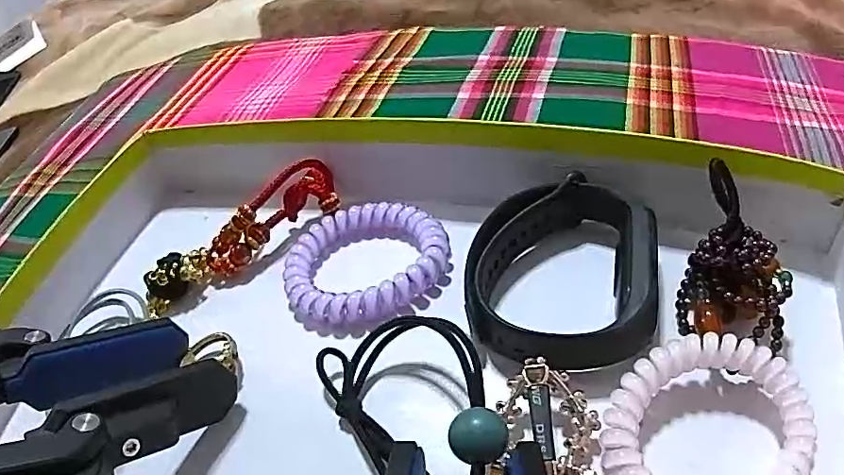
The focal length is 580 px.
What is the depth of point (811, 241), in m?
0.162
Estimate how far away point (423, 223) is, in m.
0.187
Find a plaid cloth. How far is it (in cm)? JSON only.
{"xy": [750, 89], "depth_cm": 23.9}
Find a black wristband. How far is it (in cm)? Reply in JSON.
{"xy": [641, 287], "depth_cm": 14.7}
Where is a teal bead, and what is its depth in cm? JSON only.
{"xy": [478, 433], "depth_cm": 12.1}
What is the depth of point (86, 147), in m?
0.299
